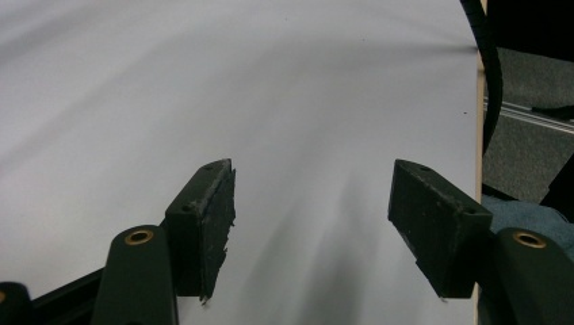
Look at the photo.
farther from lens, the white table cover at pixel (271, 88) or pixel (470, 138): The white table cover at pixel (271, 88).
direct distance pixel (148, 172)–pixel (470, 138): 186 millimetres.
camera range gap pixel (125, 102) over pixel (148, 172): 34 millimetres.
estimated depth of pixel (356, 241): 135 millimetres.
